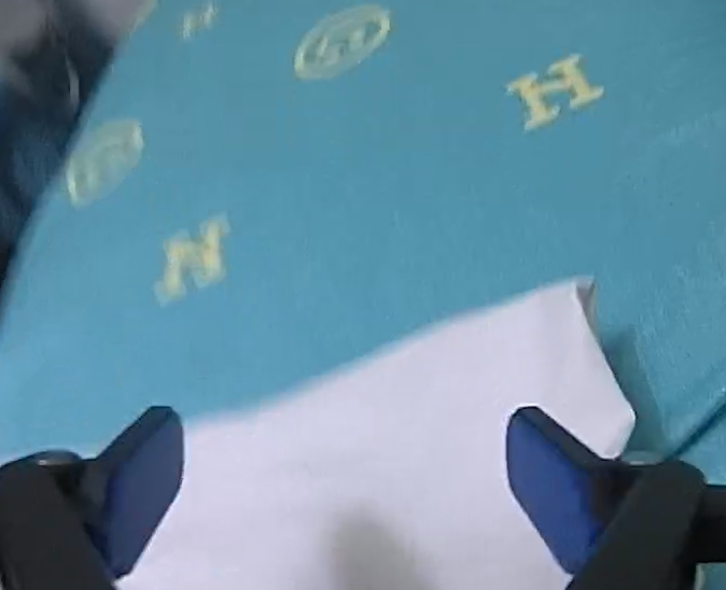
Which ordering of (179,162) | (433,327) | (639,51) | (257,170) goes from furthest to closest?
(179,162) > (257,170) > (639,51) > (433,327)

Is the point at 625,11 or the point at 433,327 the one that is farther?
the point at 625,11

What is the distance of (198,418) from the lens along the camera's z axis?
33.0 cm

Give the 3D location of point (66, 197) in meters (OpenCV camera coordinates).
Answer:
(-0.225, -0.072, 0.575)

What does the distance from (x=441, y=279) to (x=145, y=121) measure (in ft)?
1.175

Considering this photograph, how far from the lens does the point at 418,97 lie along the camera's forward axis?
432mm

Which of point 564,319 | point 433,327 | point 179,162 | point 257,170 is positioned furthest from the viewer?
point 179,162

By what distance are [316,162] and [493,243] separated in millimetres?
147

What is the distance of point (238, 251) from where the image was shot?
15.88 inches

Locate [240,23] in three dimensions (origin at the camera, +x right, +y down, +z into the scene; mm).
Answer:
(-104, -231, 648)

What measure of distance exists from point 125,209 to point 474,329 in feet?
1.030

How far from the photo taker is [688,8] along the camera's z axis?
15.04 inches

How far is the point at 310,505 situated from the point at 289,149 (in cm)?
25.3

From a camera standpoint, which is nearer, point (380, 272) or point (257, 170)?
point (380, 272)

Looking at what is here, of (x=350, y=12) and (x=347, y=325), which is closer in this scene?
(x=347, y=325)

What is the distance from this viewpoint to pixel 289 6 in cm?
62.4

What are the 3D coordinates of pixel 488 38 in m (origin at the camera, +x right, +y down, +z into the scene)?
(0.074, -0.148, 0.444)

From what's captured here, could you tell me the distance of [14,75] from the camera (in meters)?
0.926

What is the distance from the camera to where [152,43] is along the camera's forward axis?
0.720 meters

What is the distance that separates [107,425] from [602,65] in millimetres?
297

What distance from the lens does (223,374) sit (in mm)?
342

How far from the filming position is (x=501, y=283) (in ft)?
1.001

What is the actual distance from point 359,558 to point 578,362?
0.091 meters
